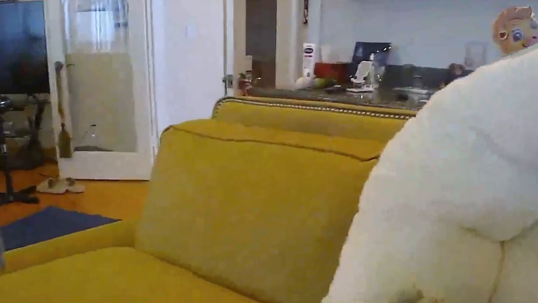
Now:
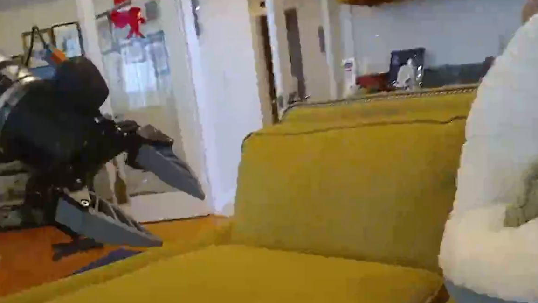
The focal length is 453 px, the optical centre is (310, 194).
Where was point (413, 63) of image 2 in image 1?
[375, 59]
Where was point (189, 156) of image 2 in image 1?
[139, 117]
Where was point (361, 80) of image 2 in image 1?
[319, 68]
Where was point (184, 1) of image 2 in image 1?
out of view
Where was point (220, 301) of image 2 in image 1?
out of view
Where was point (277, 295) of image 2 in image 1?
out of view
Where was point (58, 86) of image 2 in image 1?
out of view
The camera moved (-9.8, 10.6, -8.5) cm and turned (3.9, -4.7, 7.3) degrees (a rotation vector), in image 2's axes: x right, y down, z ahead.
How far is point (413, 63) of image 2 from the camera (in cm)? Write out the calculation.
In image 1: (375, 59)
Lens distortion: small
Corrected for the turn = (375, 59) rotated by (-3.9, 4.7, -7.3) degrees = (396, 81)
Disparity in y = 81 - 63 = 18 px
Pixels from centre = 81 - 194 = -113 px
Depth = (focal length × move down - pixels from centre × move ahead) / disparity = (453 × 10.6 - (-113) × (-8.5)) / 18 = (4801.8 - 960.5) / 18 = 3841.3 / 18 = 213.4 cm
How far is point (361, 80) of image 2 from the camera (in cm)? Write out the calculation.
In image 1: (319, 68)
Lens distortion: small
Corrected for the turn = (319, 68) rotated by (-3.9, 4.7, -7.3) degrees = (342, 98)
Disparity in x = 342 - 361 = -19 px
Pixels from centre = 342 - 310 = 32 px
Depth = (focal length × move right - pixels from centre × move ahead) / disparity = (453 × (-9.8) - 32 × (-8.5)) / (-19) = (-4439.4 - (-272)) / (-19) = -4167.4 / (-19) = 219.3 cm
